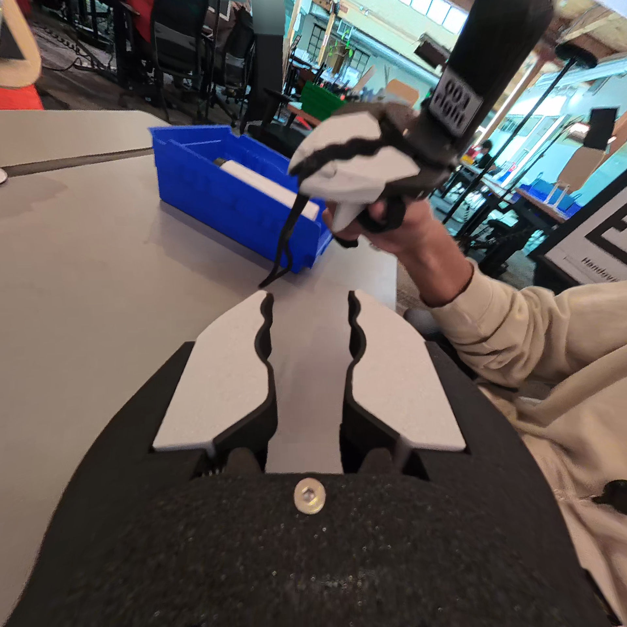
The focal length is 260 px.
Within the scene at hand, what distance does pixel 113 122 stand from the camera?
56.8cm

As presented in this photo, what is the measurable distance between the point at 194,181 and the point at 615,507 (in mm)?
637

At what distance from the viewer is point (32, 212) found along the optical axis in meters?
0.32

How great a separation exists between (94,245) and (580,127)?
118.71 inches

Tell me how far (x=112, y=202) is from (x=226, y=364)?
0.45 metres

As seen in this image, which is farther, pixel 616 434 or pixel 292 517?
pixel 616 434

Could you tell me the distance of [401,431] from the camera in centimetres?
6.4

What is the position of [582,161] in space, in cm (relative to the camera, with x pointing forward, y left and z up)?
(179.5, -183.8, 103.8)

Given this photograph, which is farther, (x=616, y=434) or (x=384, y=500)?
(x=616, y=434)

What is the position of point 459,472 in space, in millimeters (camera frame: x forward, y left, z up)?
(56, -31, -34)

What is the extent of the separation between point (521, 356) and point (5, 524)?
1.757ft

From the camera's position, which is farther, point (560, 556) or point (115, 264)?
point (115, 264)

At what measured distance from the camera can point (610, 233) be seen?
1.758 feet

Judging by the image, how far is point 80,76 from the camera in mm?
2436

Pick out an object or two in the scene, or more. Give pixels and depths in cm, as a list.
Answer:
- blue bin [217, 190]: 39.2 cm

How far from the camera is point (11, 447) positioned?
178mm

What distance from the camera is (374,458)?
58 mm

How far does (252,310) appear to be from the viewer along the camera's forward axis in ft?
0.36
